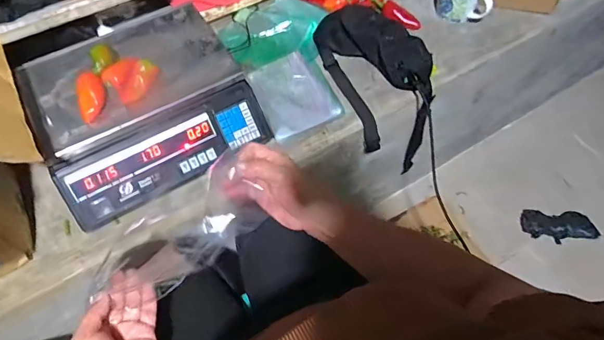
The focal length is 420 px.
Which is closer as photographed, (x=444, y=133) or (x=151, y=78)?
(x=151, y=78)

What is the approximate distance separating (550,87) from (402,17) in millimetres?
587

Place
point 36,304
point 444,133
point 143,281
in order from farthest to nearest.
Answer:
point 444,133 > point 36,304 > point 143,281

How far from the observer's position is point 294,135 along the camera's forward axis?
29.12 inches

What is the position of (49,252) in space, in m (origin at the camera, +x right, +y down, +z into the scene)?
(-0.383, 0.125, 0.621)

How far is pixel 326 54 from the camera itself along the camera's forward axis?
829 millimetres

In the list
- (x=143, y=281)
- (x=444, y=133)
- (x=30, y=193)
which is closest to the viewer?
(x=143, y=281)

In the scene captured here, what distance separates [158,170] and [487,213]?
86.5 cm

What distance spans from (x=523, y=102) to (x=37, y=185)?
3.839 feet

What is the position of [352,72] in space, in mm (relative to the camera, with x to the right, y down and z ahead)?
(98, -191, 809)

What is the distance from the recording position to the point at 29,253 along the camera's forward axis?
609mm

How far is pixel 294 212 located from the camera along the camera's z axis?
451 mm

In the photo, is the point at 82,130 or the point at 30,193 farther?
the point at 30,193

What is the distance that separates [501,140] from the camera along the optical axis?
117.3 centimetres

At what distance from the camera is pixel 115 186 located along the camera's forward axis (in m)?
0.631

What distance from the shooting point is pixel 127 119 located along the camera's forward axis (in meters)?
0.624

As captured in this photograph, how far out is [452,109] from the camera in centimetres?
102.7

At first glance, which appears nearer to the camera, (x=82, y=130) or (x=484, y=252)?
(x=82, y=130)

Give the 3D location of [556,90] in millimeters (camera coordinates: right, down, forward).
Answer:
(749, -237, 1250)

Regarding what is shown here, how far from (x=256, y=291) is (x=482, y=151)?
0.813 meters

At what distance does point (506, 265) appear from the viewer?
1073mm

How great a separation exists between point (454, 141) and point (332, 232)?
0.774m

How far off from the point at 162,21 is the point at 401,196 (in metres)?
0.761
